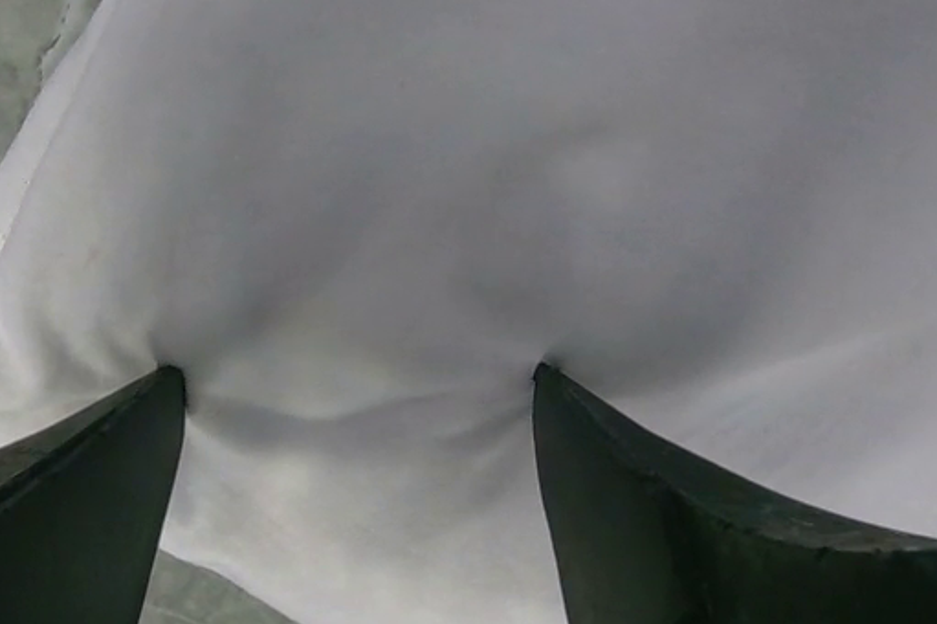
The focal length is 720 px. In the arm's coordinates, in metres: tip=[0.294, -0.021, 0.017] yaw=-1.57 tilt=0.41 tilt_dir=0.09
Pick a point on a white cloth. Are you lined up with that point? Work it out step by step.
White cloth: pixel (393, 134)
Where the gripper would land: (356, 386)
Gap right in the picture ≈ 0.008 m
Gap up in the picture ≈ 0.052 m
Picture right, in the arm's axes = (cos(yaw), sin(yaw)) = (cos(-1.57), sin(-1.57)) = (0.001, -1.000)
Picture up, in the arm's axes = (-sin(yaw), cos(yaw)) = (1.000, 0.001)
Move = gap right × picture right + gap up × picture up = 0.008 × (0.001, -1.000) + 0.052 × (1.000, 0.001) = (0.052, -0.008) m
Target = tip + move = (0.294, -0.021) + (0.052, -0.008) = (0.346, -0.029) m
Distance to move = √(0.052² + (-0.008)²) = 0.053 m
Lined up (within 0.02 m)? 0.053 ≥ 0.02, so no
